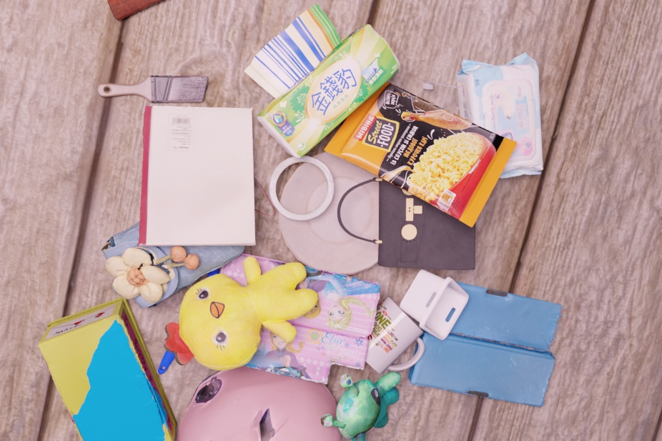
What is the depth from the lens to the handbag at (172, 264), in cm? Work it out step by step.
Opposite edges: (139, 305), (243, 246)
Real size across the view ≈ 16.4 cm
Size in the image = √((243 − 139)² + (305 − 246)²) = 120 px
Focal length ≈ 660 px
Depth = focal length × real size ÷ size in the image = 660 × 16.4 ÷ 120 = 90.2 cm
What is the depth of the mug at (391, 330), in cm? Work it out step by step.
Opposite edges: (389, 297), (389, 369)
Real size across the view ≈ 11.0 cm
Size in the image = 369 − 297 = 72 px
Depth = focal length × real size ÷ size in the image = 660 × 11.0 ÷ 72 = 100.8 cm
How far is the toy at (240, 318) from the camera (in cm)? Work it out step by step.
Opposite edges: (165, 346), (306, 277)
Real size across the view ≈ 21.2 cm
Size in the image = √((306 − 165)² + (346 − 277)²) = 157 px
Depth = focal length × real size ÷ size in the image = 660 × 21.2 ÷ 157 = 89.1 cm
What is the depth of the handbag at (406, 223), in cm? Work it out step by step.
Opposite edges: (340, 198), (473, 268)
Real size across the view ≈ 21.6 cm
Size in the image = √((473 − 340)² + (268 − 198)²) = 150 px
Depth = focal length × real size ÷ size in the image = 660 × 21.6 ÷ 150 = 95.0 cm
